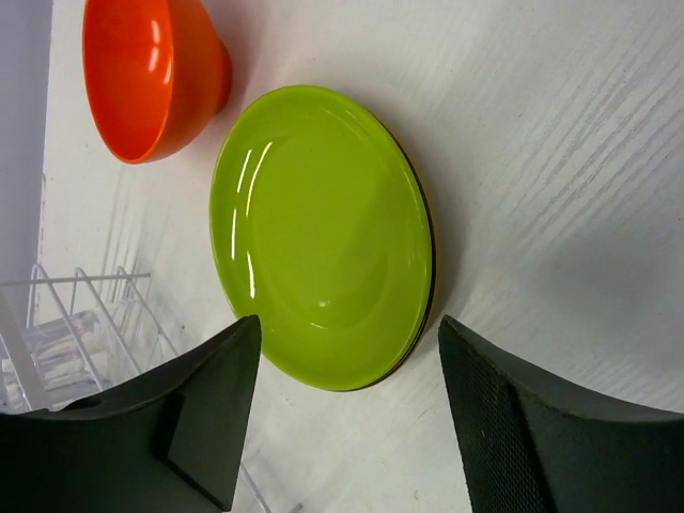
Measured from the camera, the farther of the spot at pixel (217, 281) and the spot at pixel (501, 207) is the spot at pixel (217, 281).
Of the spot at pixel (203, 271) and the spot at pixel (384, 129), the lower depth value goes to the spot at pixel (384, 129).
The actual distance between the spot at pixel (434, 250) and the spot at pixel (613, 346) is close to 7.2 cm.
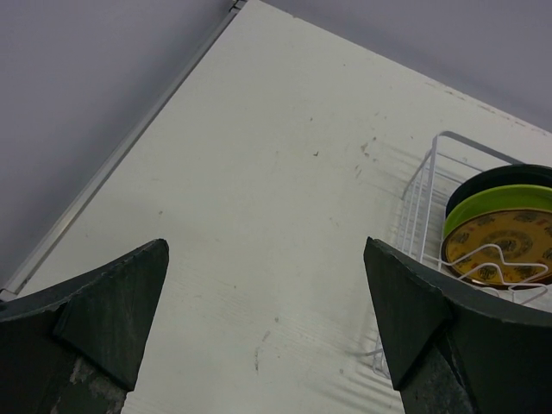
Measured from the camera, the farther of the spot at pixel (21, 283) and the spot at pixel (281, 55) is the spot at pixel (281, 55).
Of the spot at pixel (102, 76) and the spot at pixel (451, 308), the lower depth value goes to the spot at pixel (451, 308).
The actual distance between the spot at pixel (21, 283) and the spot at pixel (102, 162) is close to 17.8 cm.
